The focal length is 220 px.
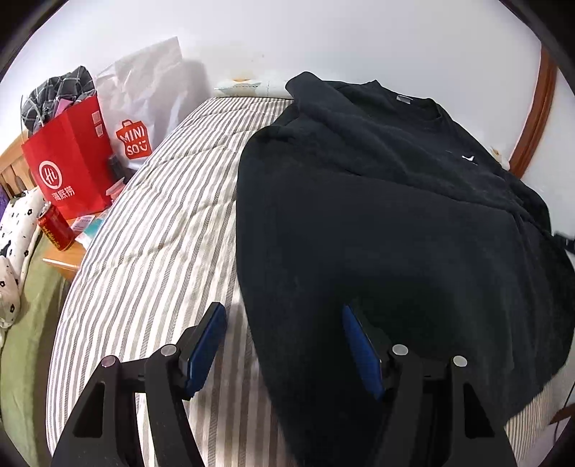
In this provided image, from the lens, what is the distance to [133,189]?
0.189m

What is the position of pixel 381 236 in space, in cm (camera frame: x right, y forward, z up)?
(6.8, 14.5, 0.9)

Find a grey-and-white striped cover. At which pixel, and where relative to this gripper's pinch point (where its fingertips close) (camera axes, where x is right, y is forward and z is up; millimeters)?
(158, 223), offset (-104, 31, 56)

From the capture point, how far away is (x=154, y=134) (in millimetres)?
353

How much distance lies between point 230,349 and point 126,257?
0.354 feet

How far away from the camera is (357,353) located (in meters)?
0.088

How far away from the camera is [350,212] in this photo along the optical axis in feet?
0.508

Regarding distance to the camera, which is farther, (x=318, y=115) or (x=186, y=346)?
(x=318, y=115)

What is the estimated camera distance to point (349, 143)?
0.678ft

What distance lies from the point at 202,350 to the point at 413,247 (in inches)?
5.79

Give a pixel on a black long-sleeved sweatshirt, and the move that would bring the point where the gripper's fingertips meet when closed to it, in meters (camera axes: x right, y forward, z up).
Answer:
(377,201), offset (0.074, 0.031, 0.072)

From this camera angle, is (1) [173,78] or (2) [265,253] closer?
(2) [265,253]

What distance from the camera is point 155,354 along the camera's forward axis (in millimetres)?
67

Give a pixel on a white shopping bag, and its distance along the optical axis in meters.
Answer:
(144,108), 0.301 meters

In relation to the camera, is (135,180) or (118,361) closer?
(118,361)

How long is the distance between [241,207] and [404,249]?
121 millimetres

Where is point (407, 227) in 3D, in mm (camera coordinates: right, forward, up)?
(93, 150, 16)

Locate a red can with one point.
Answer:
[56,228]

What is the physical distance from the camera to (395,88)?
363mm

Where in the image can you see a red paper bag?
(68,169)

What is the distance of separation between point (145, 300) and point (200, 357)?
0.074 meters

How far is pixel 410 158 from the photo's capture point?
198mm
